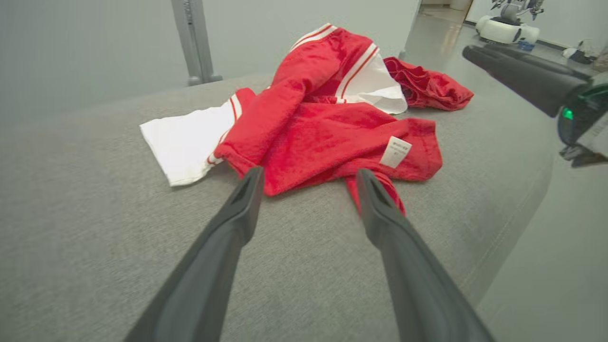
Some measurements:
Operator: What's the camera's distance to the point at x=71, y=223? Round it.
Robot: The point at x=71, y=223 sits about 19 centimetres away.
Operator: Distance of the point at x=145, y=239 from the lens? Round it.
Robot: The camera is 18 centimetres from the point at x=145, y=239.
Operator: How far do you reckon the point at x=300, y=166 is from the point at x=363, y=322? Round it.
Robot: That's roughly 14 centimetres.
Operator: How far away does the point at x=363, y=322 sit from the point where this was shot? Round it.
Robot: The depth is 17 centimetres.
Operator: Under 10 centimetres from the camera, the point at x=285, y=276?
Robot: No
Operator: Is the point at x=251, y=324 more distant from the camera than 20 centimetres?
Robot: No
